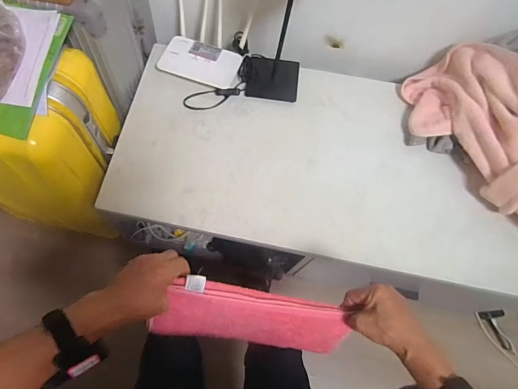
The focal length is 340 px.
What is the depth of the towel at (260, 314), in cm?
57.3
